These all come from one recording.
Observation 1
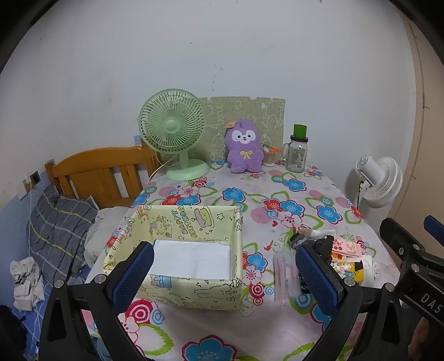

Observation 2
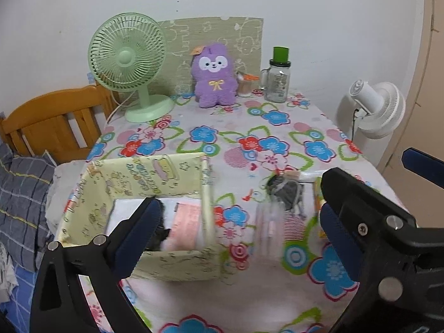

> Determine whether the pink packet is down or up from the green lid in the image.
Down
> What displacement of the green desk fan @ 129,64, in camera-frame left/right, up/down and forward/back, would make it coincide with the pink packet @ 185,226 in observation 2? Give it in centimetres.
Right by 18.9 cm, down by 31.9 cm, back by 12.9 cm
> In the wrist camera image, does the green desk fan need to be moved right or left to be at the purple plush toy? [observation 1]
Right
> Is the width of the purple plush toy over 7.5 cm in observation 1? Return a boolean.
True
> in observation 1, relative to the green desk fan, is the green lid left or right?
Right
